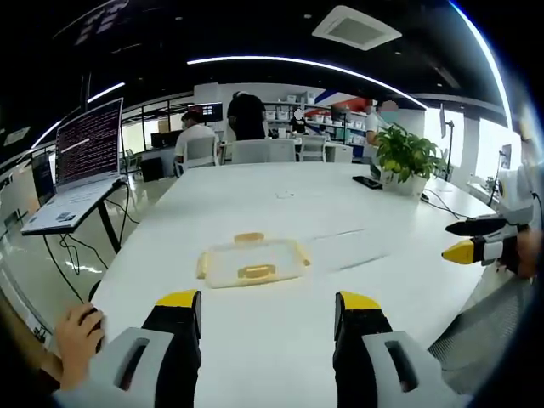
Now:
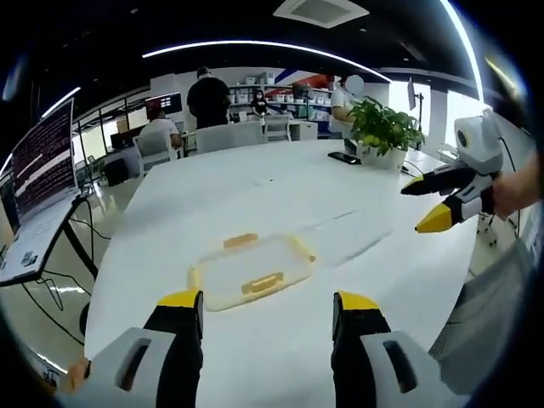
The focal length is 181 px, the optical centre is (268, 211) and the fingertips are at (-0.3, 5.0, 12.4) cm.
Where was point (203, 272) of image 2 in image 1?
[211, 258]
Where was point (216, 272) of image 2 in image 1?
[222, 260]
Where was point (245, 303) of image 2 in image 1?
[240, 286]
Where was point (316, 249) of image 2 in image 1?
[312, 256]
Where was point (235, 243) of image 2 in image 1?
[244, 239]
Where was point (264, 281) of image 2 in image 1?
[257, 269]
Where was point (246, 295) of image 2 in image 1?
[241, 279]
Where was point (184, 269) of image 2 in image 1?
[196, 254]
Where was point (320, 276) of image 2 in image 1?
[310, 278]
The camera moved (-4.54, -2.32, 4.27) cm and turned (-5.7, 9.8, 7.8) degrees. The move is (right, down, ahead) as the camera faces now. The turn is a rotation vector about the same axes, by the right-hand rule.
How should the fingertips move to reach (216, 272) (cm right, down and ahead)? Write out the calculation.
Match in image 1: (222, 260)
Lens distortion: too large to triangulate
Depth by eye ≈ 26.9 cm
Right of the camera ≈ -8.3 cm
Down from the camera ≈ 9.8 cm
From the fingertips = (right, down, depth) - fingertips = (-8.3, 9.8, 26.9) - (-0.3, 5.0, 12.4) = (-8.0, 4.8, 14.5) cm
Between the fingers? no
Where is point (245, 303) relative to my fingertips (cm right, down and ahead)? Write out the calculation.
Match in image 1: (240, 286)
Lens distortion: small
With the camera's turn undone = (240, 286) rotated by (5.7, -9.8, -7.8) degrees = (218, 273)
Shift in y = 273 - 303 = -30 px
Pixels from centre = 273 - 211 = 62 px
Depth = (focal length · move down - pixels from centre · move ahead) / shift = (181 · (-2.32) - 62 · 4.27) / (-30) = (-419.92 - 264.74) / (-30) = -684.66 / (-30) = 22.8 cm
Right of the camera ≈ -3.3 cm
Down from the camera ≈ 13.0 cm
From the fingertips = (right, down, depth) - fingertips = (-3.3, 13.0, 22.8) - (-0.3, 5.0, 12.4) = (-3.0, 8.0, 10.4) cm
Between the fingers? no
